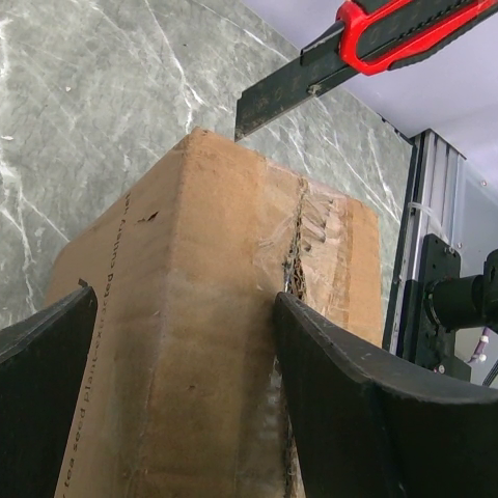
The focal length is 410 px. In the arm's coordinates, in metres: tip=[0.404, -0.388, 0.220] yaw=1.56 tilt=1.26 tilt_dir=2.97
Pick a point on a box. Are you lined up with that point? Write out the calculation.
Box: at (187, 261)
Going straight down, the gripper lands at: (182, 299)
Offset right in the image ≈ -0.008 m
Offset up in the image ≈ 0.008 m
Image right, in the arm's axes = (cos(yaw), sin(yaw)) = (cos(1.56), sin(1.56)) = (0.011, 1.000)
Image up, in the arm's axes = (-sin(yaw), cos(yaw)) = (-1.000, 0.011)
Move = offset right * image right + offset up * image up = -0.008 * (0.011, 1.000) + 0.008 * (-1.000, 0.011) = (-0.008, -0.008) m
Target = tip + move = (0.404, -0.388) + (-0.008, -0.008) = (0.396, -0.396) m
Length of the move = sqrt((-0.008)^2 + (-0.008)^2) = 0.011 m
Lined up (within 0.02 m)? 0.011 < 0.02, so yes
